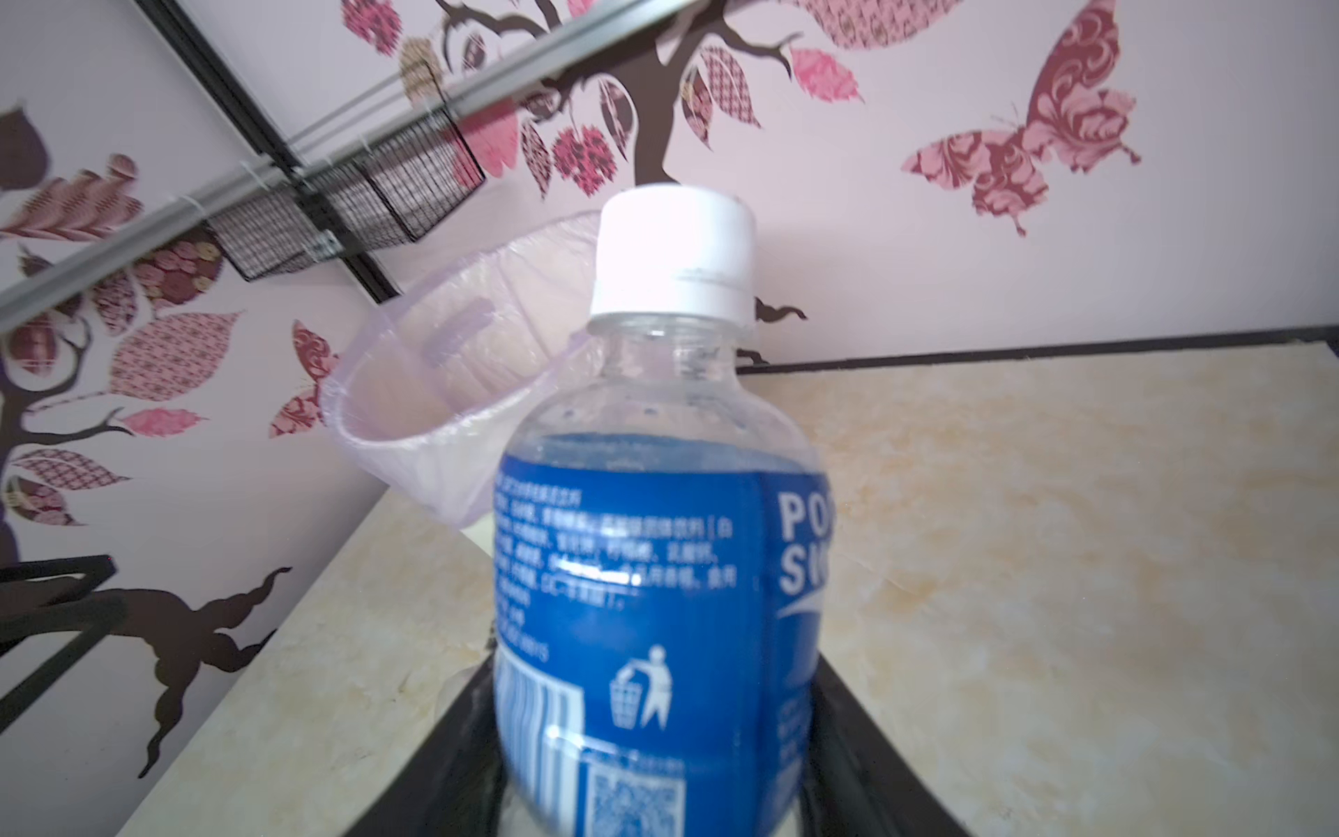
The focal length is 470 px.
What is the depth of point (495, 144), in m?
0.607
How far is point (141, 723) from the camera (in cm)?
58.7
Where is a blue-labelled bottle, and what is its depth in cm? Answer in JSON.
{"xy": [662, 501], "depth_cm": 6.2}
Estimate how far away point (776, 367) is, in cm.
67.0
